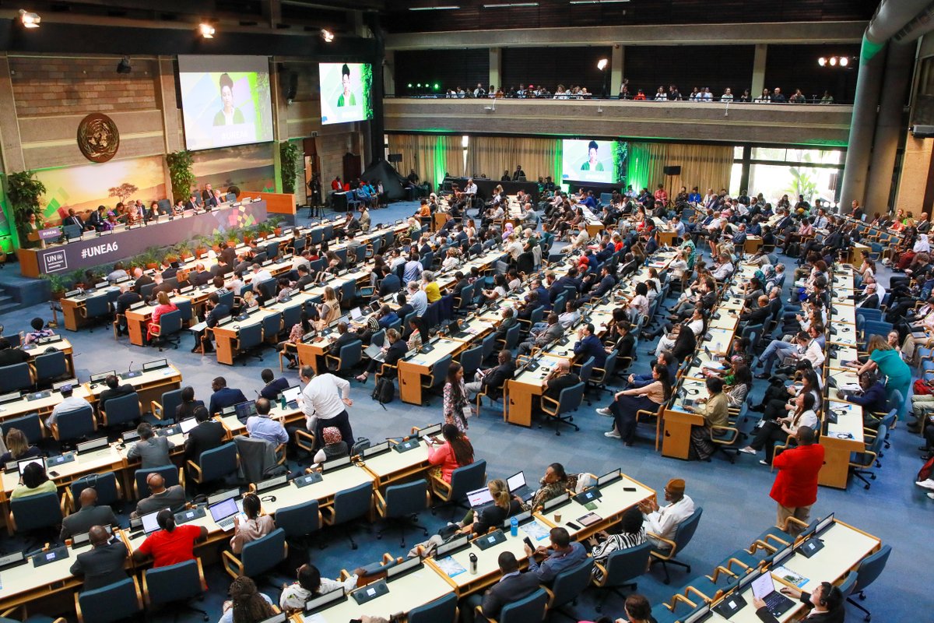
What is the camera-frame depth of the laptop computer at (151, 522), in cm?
702.0
